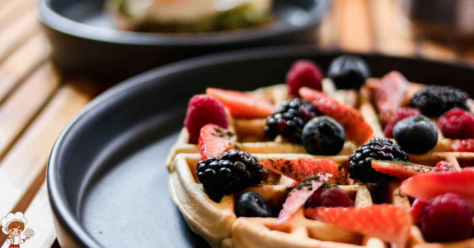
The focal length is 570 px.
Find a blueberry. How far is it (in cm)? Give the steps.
Location: (415, 134)
Edges: (393, 132), (437, 136)
Span in the image = √((437 − 393)² + (136 − 132)²) = 44 px
Real span ≈ 1.6 cm
Depth = focal length × real span ÷ span in the image = 570 × 1.6 ÷ 44 = 20.7 cm
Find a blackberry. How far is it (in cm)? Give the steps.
Location: (230, 173)
Edges: (197, 179), (266, 169)
Span in the image = √((266 − 197)² + (179 − 169)²) = 70 px
Real span ≈ 2.3 cm
Depth = focal length × real span ÷ span in the image = 570 × 2.3 ÷ 70 = 18.7 cm
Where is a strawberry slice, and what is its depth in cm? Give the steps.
Location: (305, 169)
Edges: (258, 161), (344, 173)
Span in the image = √((344 − 258)² + (173 − 161)²) = 87 px
Real span ≈ 3.1 cm
Depth = focal length × real span ÷ span in the image = 570 × 3.1 ÷ 87 = 20.3 cm
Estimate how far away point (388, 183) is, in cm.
19.8
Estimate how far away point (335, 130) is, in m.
0.21
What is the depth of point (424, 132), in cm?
20.6
